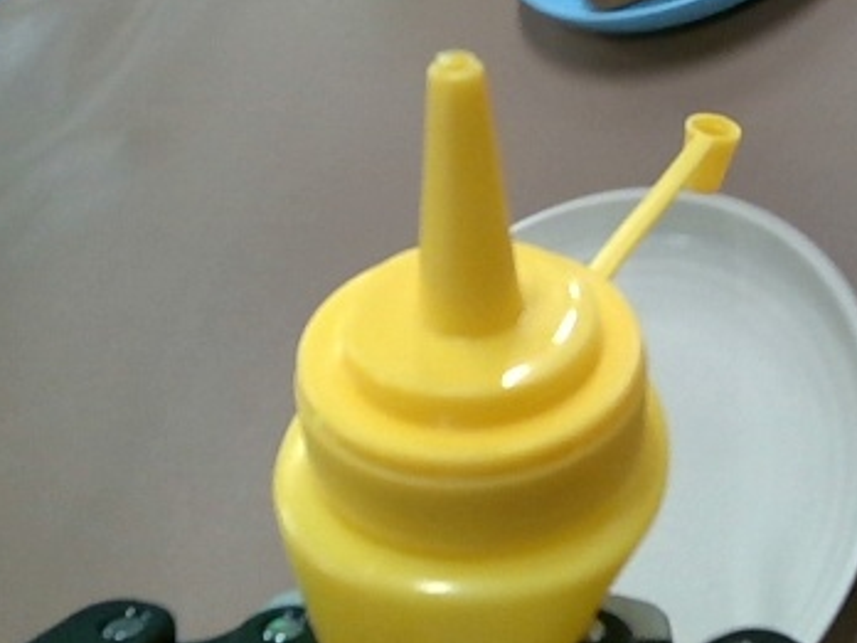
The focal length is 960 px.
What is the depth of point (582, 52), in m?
0.464
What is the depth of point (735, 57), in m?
0.412
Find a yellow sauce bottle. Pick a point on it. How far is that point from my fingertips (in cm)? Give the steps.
Where the fingertips would meet: pixel (505, 560), depth ≈ 16.4 cm
Yellow sauce bottle: pixel (471, 471), depth ≈ 9.0 cm
Forward = object depth - fingertip depth = 9.0 - 16.4 = -7.4 cm
Right of the fingertips ≈ 0.2 cm
Down from the fingertips ≈ -3.5 cm
Total distance = √(forward² + right² + down²) = √((-7.4)² + 0.2² + (-3.5)²) = 8.2 cm
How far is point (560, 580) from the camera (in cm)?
9.4
